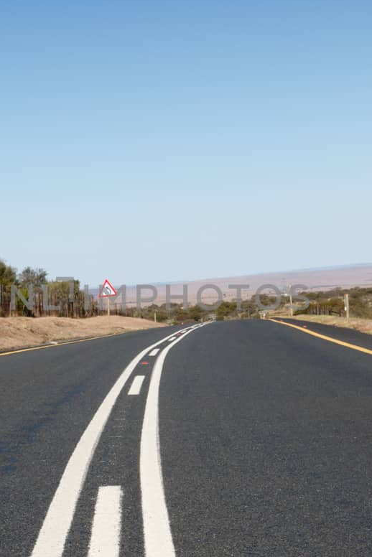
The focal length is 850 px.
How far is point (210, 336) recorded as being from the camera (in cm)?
2849

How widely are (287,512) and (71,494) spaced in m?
1.51

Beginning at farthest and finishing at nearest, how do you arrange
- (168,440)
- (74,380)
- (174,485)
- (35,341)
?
(35,341) → (74,380) → (168,440) → (174,485)

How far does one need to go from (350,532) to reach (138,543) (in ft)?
3.93

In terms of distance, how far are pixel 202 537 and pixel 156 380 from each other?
8836 millimetres

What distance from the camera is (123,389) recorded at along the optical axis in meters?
12.3

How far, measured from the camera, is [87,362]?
58.2 feet

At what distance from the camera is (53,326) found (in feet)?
151

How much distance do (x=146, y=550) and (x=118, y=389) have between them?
7781 mm

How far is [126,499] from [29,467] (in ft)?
4.04

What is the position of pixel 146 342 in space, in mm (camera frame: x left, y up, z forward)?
(1277, -2066, 27015)

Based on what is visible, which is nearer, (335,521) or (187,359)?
(335,521)

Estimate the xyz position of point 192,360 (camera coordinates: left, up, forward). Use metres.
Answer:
(-0.14, -1.72, 17.63)

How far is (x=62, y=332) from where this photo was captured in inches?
1745

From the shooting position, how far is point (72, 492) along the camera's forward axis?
5.86 meters

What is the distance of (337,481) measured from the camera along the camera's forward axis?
6098 mm

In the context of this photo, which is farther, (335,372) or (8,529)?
(335,372)

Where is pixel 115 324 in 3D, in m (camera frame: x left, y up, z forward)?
(5.03, -3.28, 60.05)

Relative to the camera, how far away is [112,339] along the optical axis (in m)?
31.0

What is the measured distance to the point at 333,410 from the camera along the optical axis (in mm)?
9638

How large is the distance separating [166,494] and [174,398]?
17.5 ft

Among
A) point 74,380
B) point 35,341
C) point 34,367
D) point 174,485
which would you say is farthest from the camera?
point 35,341
